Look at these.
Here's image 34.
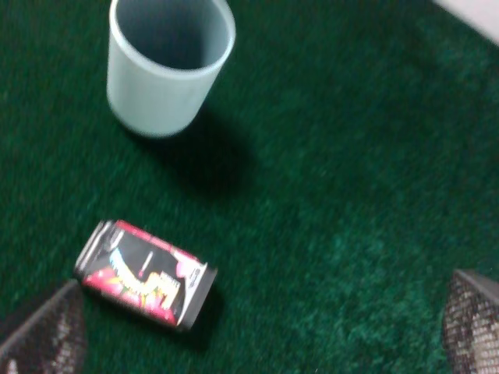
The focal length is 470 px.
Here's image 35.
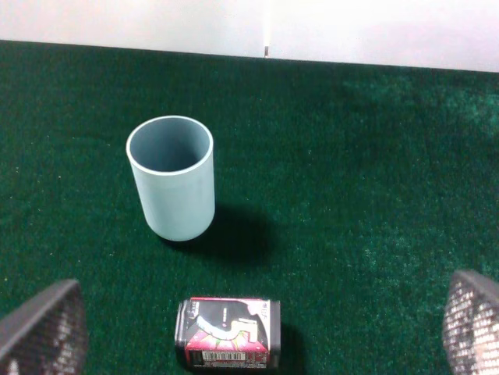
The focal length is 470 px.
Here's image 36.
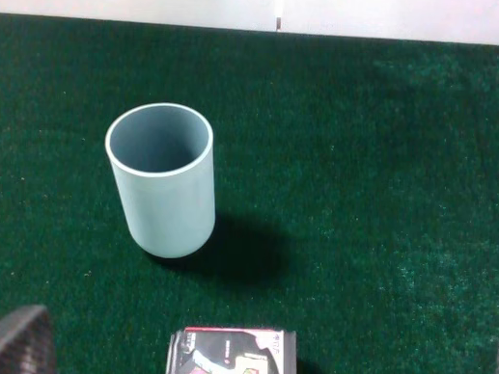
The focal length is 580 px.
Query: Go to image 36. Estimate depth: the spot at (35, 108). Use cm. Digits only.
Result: 57.3
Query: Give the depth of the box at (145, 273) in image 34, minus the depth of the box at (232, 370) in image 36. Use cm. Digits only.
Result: -6.4
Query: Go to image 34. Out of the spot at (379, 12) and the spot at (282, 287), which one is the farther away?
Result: spot at (379, 12)
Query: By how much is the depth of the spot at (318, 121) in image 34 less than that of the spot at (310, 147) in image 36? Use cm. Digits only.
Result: 12.7
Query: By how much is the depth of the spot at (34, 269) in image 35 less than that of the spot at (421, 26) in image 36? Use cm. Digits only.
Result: 20.9
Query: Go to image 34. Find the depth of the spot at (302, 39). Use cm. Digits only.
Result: 43.4
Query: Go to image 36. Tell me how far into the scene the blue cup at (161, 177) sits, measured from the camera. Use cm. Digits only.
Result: 37.0
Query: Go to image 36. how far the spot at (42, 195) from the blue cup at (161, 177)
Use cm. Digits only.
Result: 17.4
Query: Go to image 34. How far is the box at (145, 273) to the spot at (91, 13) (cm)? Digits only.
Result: 21.8
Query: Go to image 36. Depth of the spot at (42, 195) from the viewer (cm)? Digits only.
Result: 49.7
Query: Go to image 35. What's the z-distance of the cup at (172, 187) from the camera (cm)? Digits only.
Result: 38.0
